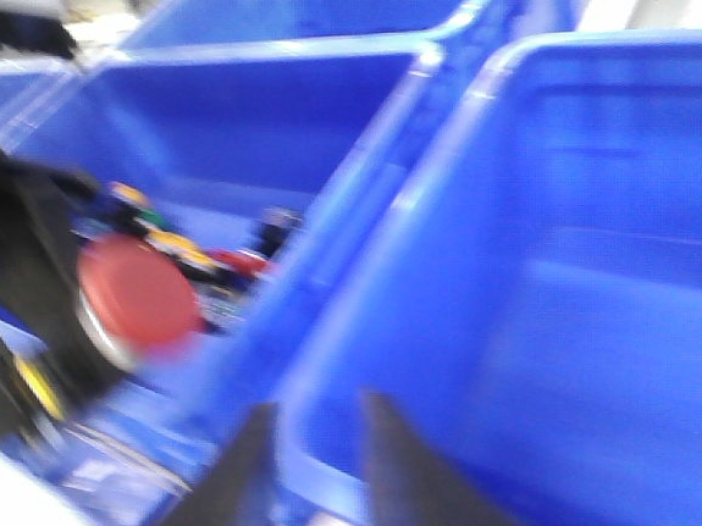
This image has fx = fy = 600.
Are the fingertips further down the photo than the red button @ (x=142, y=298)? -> Yes.
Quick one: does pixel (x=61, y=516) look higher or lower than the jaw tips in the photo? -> Lower.
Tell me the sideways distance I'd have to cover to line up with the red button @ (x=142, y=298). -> Left by 5.2 centimeters.
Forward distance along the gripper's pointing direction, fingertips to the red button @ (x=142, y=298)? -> 6.8 centimeters.
